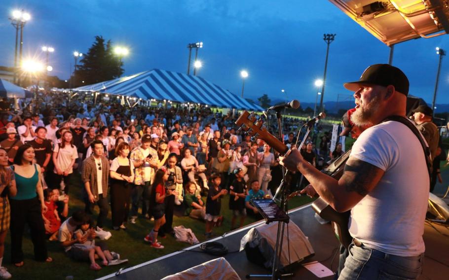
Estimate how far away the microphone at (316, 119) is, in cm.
251.2
